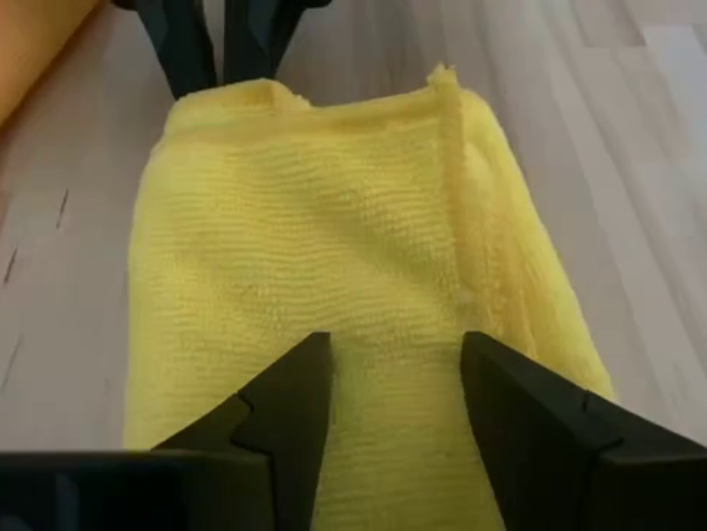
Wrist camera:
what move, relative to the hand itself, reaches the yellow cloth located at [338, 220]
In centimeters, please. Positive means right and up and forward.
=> -1.6, 2.6, 1.6
